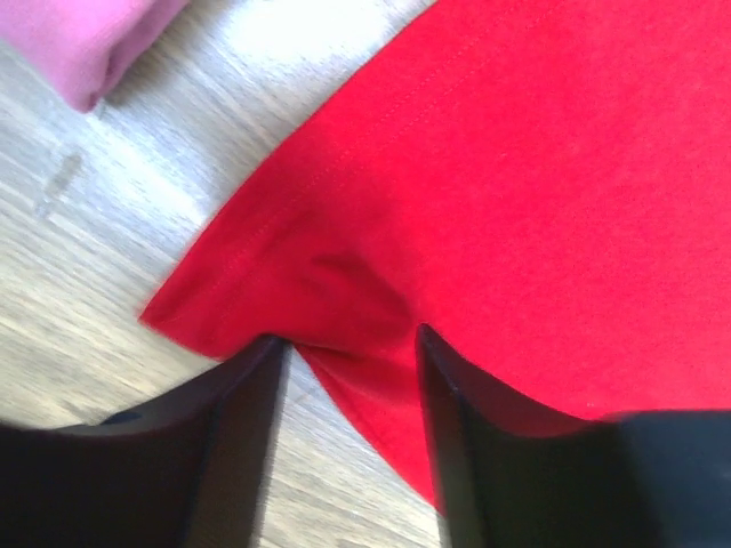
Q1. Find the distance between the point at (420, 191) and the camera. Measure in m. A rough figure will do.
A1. 0.14

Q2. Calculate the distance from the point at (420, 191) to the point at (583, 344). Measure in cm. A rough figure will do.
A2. 9

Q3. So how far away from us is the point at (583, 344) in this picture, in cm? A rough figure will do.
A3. 17

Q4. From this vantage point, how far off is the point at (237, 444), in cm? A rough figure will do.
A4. 9

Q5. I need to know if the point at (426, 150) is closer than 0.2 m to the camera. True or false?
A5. True

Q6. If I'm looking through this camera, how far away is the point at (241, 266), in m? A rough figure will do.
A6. 0.14

